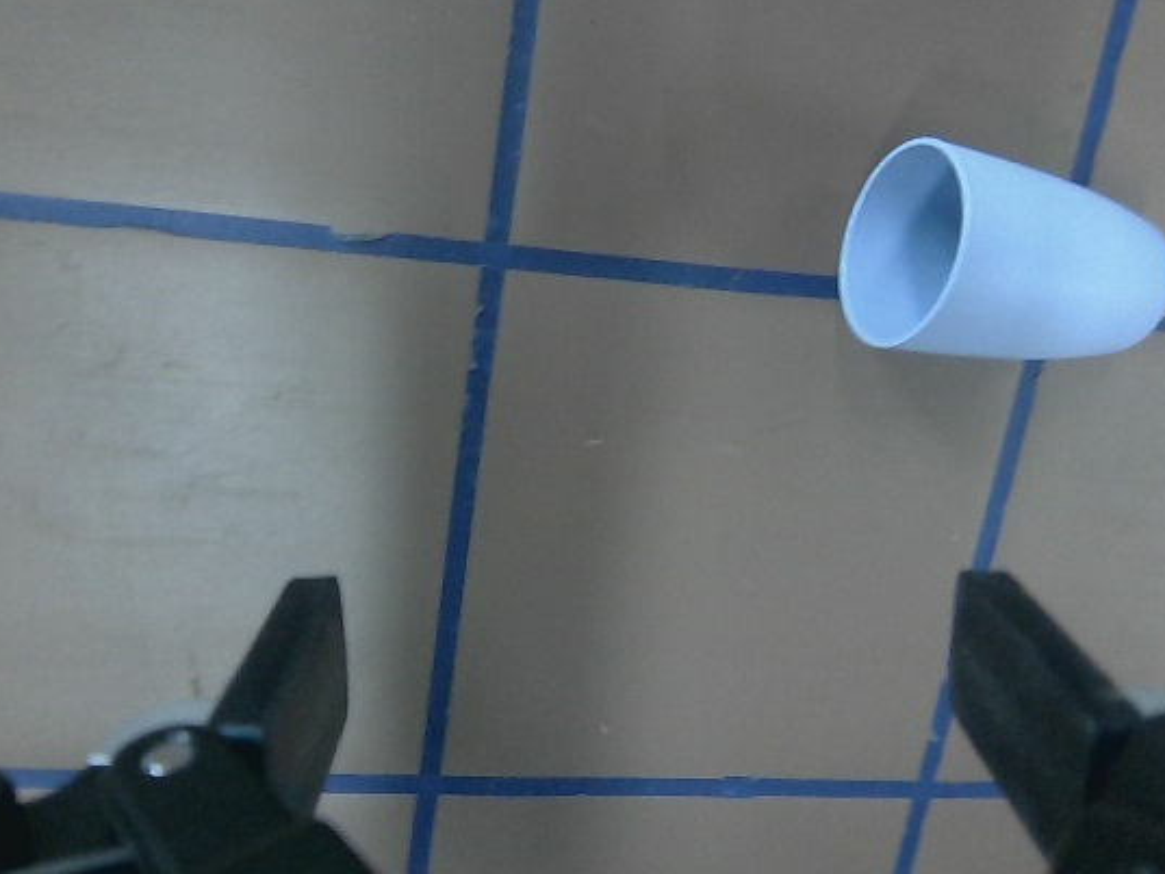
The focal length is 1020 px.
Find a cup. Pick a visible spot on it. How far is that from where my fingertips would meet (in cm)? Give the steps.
Where the fingertips would meet: pixel (646, 596), depth ≈ 15.9 cm
Cup: pixel (977, 254), depth ≈ 34.0 cm
Forward = object depth - fingertip depth = 34.0 - 15.9 = 18.1 cm
Right of the fingertips ≈ 12.4 cm
Down from the fingertips ≈ -7.1 cm
Straight-line distance = sqrt(forward^2 + right^2 + down^2) = sqrt(18.1^2 + 12.4^2 + (-7.1)^2) = 23.1 cm
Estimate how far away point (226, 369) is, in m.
0.392
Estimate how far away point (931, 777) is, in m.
0.489
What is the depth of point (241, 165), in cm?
37.5
